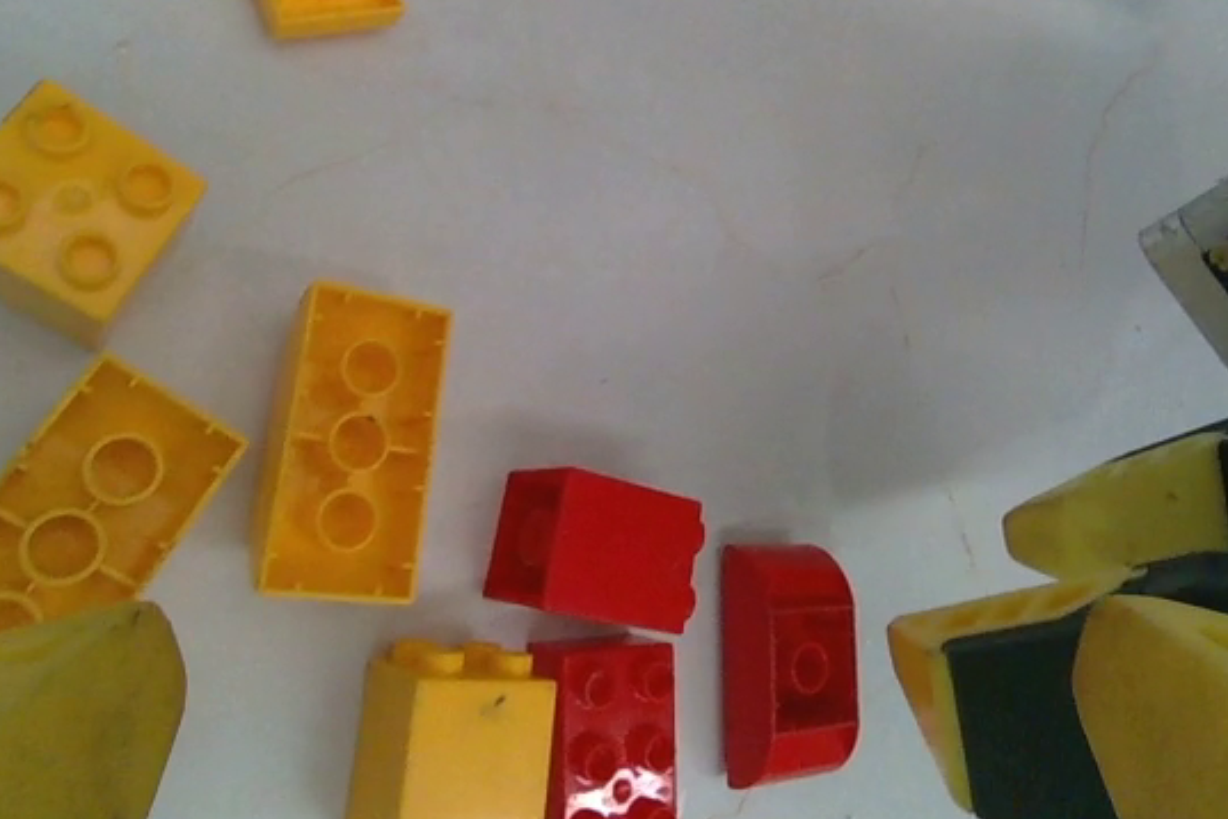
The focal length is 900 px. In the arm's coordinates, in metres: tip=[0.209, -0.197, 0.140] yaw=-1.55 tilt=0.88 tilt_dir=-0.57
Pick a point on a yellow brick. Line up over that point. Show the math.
Yellow brick: at (451, 776)
Going straight down, the gripper lands at: (333, 598)
Gap right in the image ≈ 0.022 m
Gap up in the image ≈ -0.034 m
Image right, in the arm's axes = (cos(yaw), sin(yaw)) = (cos(-1.55), sin(-1.55)) = (0.021, -1.000)
Image up, in the arm's axes = (-sin(yaw), cos(yaw)) = (1.000, 0.021)
Move = gap right * image right + gap up * image up = 0.022 * (0.021, -1.000) + (-0.034) * (1.000, 0.021) = (-0.034, -0.023) m
New position = tip + move = (0.209, -0.197) + (-0.034, -0.023) = (0.175, -0.220) m
Length of the move = sqrt((-0.034)^2 + (-0.023)^2) = 0.041 m
Lined up before moving (within 0.02 m)? 0.041 >= 0.02, so no
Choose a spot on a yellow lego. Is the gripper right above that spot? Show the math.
Yellow lego: at (53, 220)
Going straight down, the gripper lands at: (333, 598)
Gap right in the image ≈ -0.057 m
Gap up in the image ≈ 0.063 m
Image right, in the arm's axes = (cos(yaw), sin(yaw)) = (cos(-1.55), sin(-1.55)) = (0.021, -1.000)
Image up, in the arm's axes = (-sin(yaw), cos(yaw)) = (1.000, 0.021)
Move = gap right * image right + gap up * image up = -0.057 * (0.021, -1.000) + 0.063 * (1.000, 0.021) = (0.062, 0.058) m
New position = tip + move = (0.209, -0.197) + (0.062, 0.058) = (0.271, -0.139) m
Length of the move = sqrt(0.062^2 + 0.058^2) = 0.085 m
Lined up (within 0.02 m)? 0.085 >= 0.02, so no
